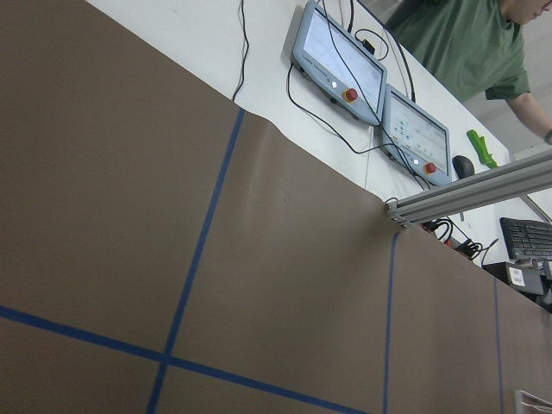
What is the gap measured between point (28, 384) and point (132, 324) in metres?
0.115

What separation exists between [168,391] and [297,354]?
0.664ft

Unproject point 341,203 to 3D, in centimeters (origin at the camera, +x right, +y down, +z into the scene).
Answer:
(12.1, -1.2, 75.1)

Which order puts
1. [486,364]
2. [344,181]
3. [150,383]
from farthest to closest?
[486,364] > [344,181] > [150,383]

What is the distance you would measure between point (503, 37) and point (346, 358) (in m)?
1.264

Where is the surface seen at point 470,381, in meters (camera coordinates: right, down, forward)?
(0.410, 0.364, 0.845)

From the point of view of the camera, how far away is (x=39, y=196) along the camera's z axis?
44.9 centimetres

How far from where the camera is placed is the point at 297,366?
0.596 m

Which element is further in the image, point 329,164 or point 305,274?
point 329,164

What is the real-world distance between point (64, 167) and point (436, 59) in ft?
4.172

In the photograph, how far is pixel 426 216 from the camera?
0.789 meters

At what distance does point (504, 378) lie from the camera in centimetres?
93.1

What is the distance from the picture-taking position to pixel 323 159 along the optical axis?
91.5cm

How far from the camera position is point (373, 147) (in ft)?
3.428

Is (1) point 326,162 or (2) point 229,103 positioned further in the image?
(1) point 326,162

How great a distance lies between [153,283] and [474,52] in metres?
1.348

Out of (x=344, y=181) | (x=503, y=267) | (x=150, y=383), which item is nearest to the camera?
(x=150, y=383)

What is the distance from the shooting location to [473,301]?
3.085 feet

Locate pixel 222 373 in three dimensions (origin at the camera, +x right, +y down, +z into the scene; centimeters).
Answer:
(-7.0, 21.3, 52.3)

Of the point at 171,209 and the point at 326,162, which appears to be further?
the point at 326,162

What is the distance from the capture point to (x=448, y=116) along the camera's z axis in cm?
135.7

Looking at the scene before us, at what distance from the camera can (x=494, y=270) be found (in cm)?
119.7

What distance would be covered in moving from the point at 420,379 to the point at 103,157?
66.9cm
